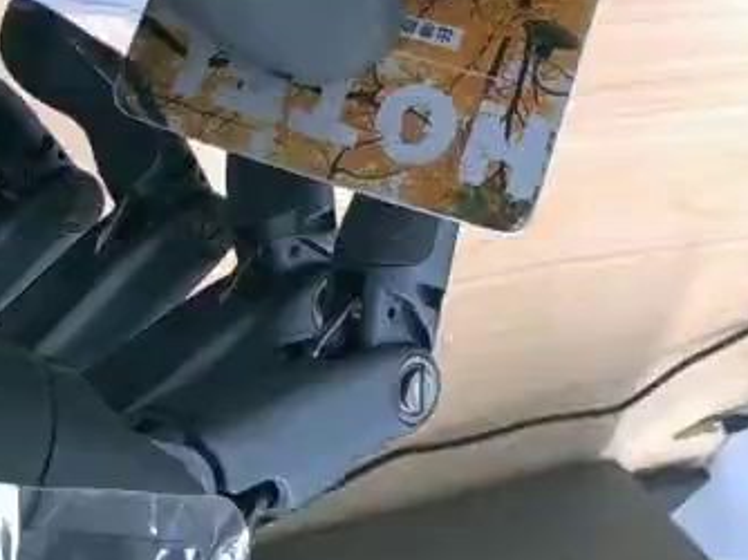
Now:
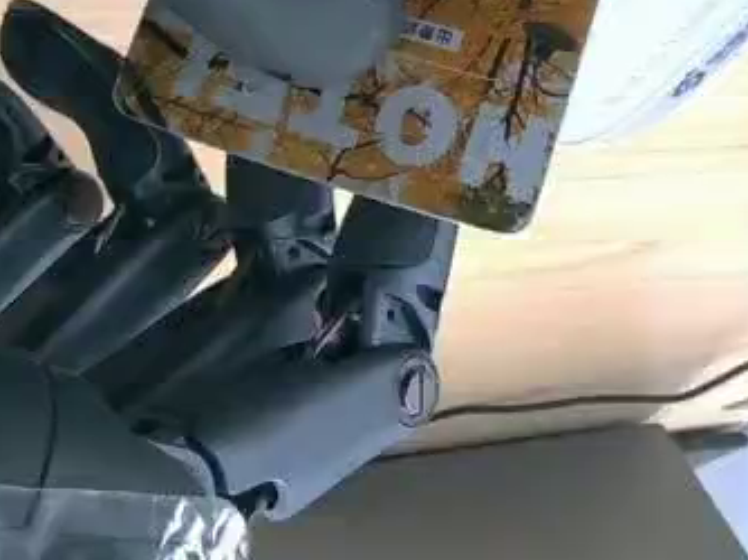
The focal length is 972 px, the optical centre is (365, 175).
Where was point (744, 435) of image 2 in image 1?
[706, 470]
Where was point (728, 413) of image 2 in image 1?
[683, 443]
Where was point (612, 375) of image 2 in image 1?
[555, 391]
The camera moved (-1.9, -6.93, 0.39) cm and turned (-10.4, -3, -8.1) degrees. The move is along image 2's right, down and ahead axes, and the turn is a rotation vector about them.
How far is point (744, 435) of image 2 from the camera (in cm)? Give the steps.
Same point in image 1: (706, 470)
Lens distortion: small
Without the rotation = (706, 470) rotated by (10.4, 3, 8.1) degrees = (717, 336)
Parallax in y = 336 - 435 = -99 px
Pixels from centre = 336 - 175 = 161 px
Depth = (focal length * move down - pixels from centre * move ahead) / parallax = (972 * (-6.93) - 161 * 0.39) / (-99) = (-6735.96 - 62.79) / (-99) = -6798.75 / (-99) = 68.7 cm
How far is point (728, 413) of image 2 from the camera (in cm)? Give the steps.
Same point in image 1: (683, 443)
Lens distortion: small
Without the rotation = (683, 443) rotated by (10.4, 3, 8.1) degrees = (699, 308)
Parallax in y = 308 - 413 = -105 px
Pixels from centre = 308 - 175 = 133 px
Depth = (focal length * move down - pixels from centre * move ahead) / parallax = (972 * (-6.93) - 133 * 0.39) / (-105) = (-6735.96 - 51.87) / (-105) = -6787.83 / (-105) = 64.6 cm
